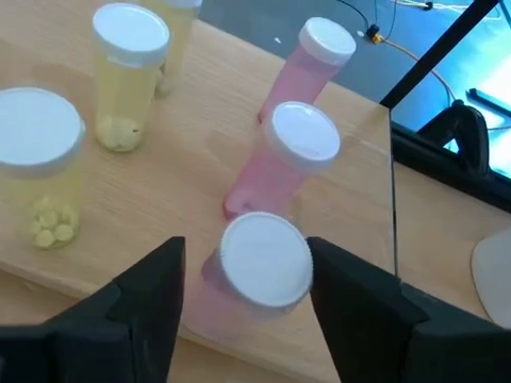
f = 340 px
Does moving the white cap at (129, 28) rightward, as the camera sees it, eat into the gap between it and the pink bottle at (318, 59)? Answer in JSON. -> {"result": "yes"}
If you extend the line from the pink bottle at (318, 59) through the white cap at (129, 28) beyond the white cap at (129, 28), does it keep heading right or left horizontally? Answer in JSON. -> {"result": "left"}
